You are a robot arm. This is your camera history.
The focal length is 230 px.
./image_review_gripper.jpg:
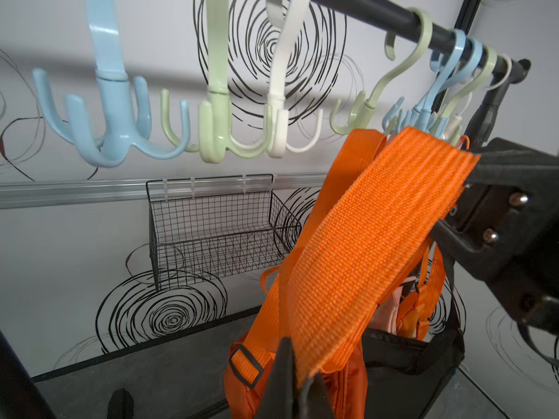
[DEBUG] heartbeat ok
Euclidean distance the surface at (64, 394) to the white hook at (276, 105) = 72.5 cm
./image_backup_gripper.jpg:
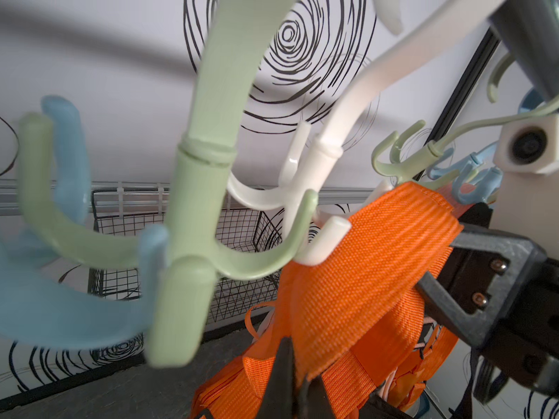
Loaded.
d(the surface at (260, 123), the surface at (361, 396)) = 38.3 cm
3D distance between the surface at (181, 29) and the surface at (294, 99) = 19.1 cm
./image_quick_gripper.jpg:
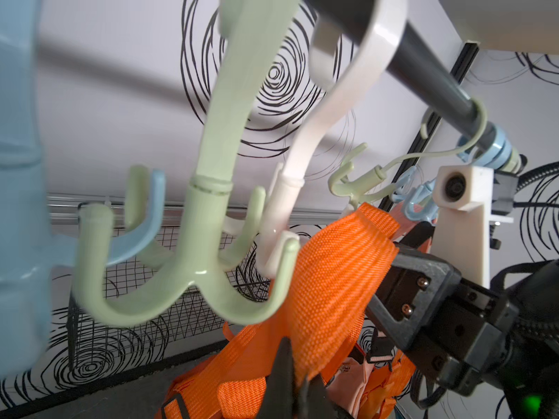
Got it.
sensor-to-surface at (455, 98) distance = 14.1 cm
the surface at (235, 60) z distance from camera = 6.9 cm
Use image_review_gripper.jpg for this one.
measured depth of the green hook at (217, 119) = 16.7 cm
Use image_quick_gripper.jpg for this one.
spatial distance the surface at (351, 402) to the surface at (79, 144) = 55.4 cm
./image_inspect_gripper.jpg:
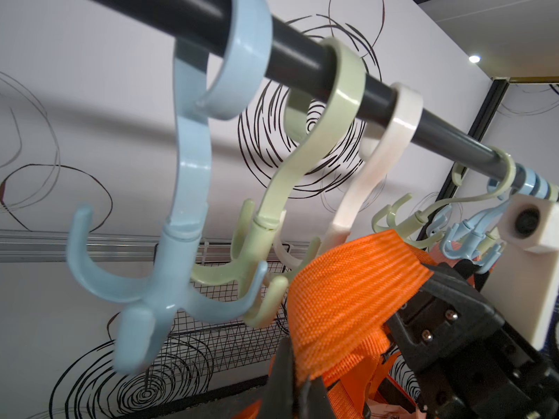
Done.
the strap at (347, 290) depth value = 9.8 cm
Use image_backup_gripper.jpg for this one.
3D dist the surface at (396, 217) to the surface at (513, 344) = 9.0 cm
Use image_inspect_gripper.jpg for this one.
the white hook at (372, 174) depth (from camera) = 11.9 cm
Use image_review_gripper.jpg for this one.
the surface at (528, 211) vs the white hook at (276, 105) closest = The surface at (528, 211)
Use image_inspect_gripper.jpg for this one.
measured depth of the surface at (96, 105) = 33.9 cm
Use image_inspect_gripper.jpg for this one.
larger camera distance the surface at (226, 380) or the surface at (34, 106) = The surface at (226, 380)
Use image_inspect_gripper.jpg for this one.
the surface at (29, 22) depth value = 28.7 cm
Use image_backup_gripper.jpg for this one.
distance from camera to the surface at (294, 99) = 42.1 cm
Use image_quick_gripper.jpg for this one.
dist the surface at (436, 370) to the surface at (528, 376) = 11.2 cm
